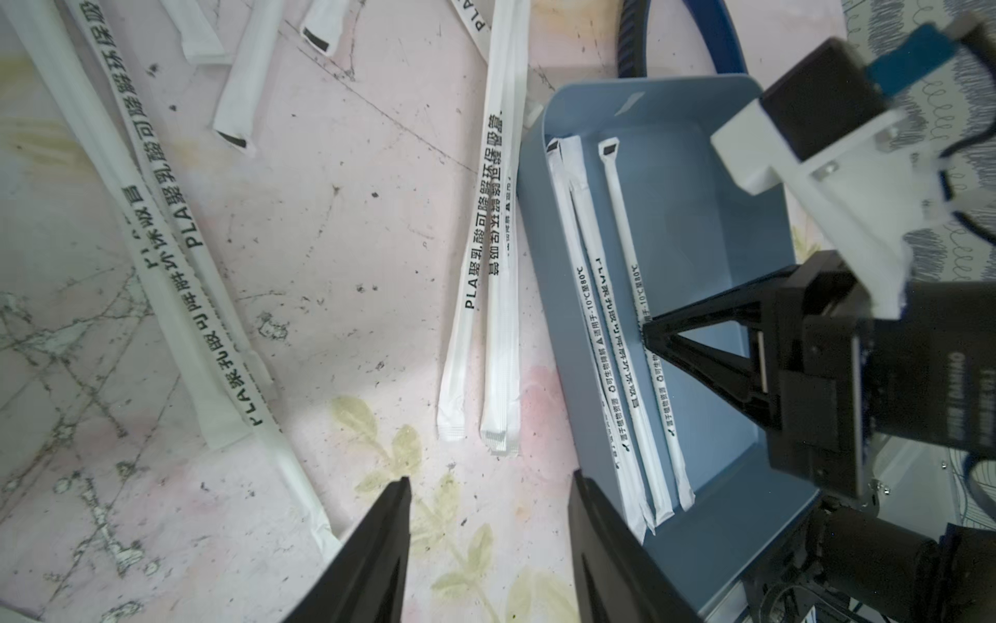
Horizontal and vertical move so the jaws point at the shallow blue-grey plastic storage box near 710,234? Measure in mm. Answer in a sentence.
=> To face the shallow blue-grey plastic storage box near 710,234 head-on, the hand should translate 162 millimetres right and 15 millimetres up.
